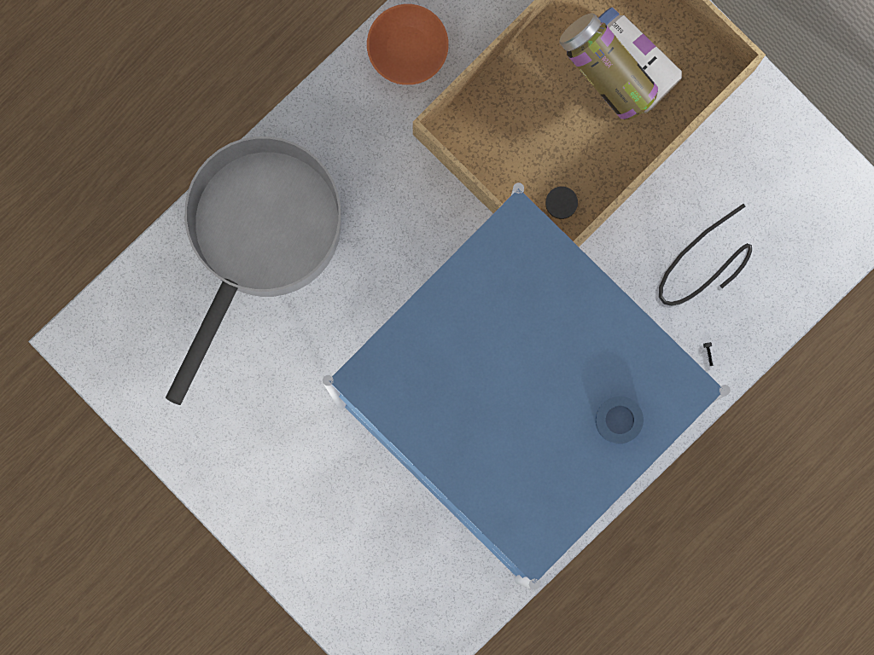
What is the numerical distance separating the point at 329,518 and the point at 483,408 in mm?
604

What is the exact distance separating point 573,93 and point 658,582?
3.769 ft

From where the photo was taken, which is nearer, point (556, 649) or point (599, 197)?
point (599, 197)

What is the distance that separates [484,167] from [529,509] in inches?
28.42

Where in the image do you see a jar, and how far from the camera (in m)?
[608,66], 3.884 m

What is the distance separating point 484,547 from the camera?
157.18 inches

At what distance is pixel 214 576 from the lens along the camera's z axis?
491.0cm

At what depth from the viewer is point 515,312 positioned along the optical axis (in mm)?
3453

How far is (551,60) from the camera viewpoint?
13.243ft

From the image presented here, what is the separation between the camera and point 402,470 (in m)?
3.999

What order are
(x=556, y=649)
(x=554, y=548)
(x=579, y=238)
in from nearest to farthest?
1. (x=554, y=548)
2. (x=579, y=238)
3. (x=556, y=649)

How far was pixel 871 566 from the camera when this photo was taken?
16.127ft

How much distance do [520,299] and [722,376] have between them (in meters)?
0.630

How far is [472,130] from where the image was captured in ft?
13.219

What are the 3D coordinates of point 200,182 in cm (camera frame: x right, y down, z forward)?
(-30.6, -18.7, 396.0)

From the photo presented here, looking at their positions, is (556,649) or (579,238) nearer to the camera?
(579,238)

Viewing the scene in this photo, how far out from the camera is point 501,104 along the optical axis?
403.2 centimetres

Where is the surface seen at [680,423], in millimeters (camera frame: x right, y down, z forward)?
(274, 108, 3444)
